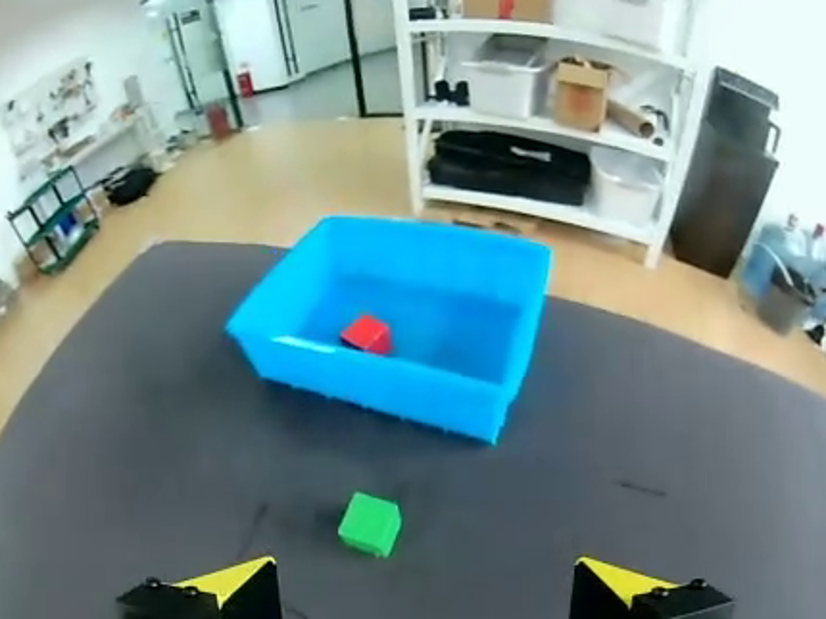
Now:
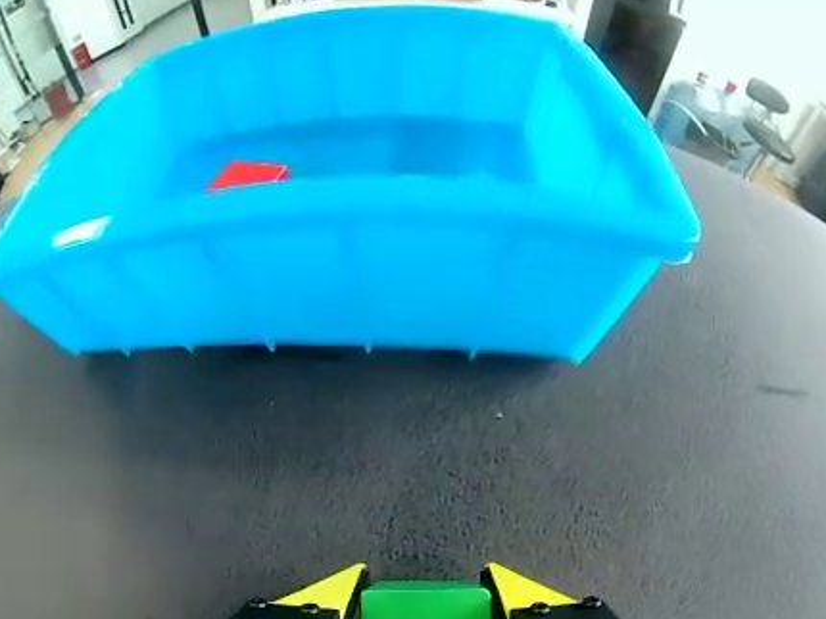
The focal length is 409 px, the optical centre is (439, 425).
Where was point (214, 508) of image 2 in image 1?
[318, 466]
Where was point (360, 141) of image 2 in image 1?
[433, 306]
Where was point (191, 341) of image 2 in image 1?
[329, 394]
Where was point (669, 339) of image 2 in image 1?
[557, 445]
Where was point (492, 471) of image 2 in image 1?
[438, 482]
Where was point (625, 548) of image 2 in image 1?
[488, 533]
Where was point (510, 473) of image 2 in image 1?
[445, 485]
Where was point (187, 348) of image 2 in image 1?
[326, 396]
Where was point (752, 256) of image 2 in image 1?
[662, 403]
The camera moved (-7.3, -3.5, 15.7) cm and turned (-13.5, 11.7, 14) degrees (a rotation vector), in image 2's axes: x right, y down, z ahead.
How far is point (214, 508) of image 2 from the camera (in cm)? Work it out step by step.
Same point in image 1: (318, 466)
Lens distortion: too large to triangulate
Depth by eye ≈ 11.6 cm
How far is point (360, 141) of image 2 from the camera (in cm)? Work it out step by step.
Same point in image 1: (433, 306)
Lens distortion: too large to triangulate
Depth by eye ≈ 16.9 cm
